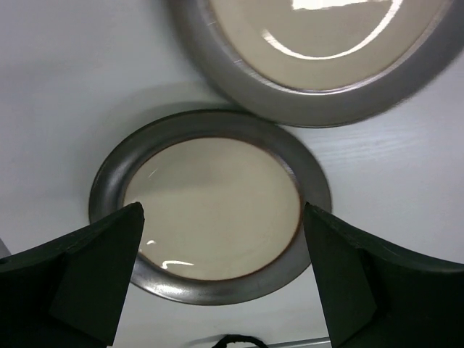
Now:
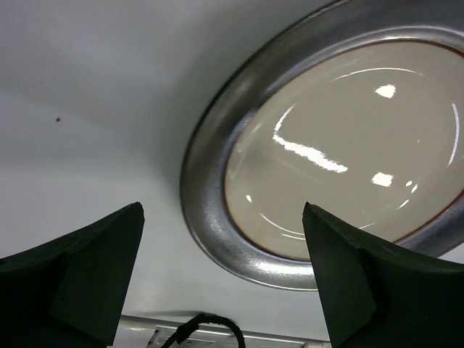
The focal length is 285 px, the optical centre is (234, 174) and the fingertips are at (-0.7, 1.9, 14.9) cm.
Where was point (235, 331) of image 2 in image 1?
[260, 345]
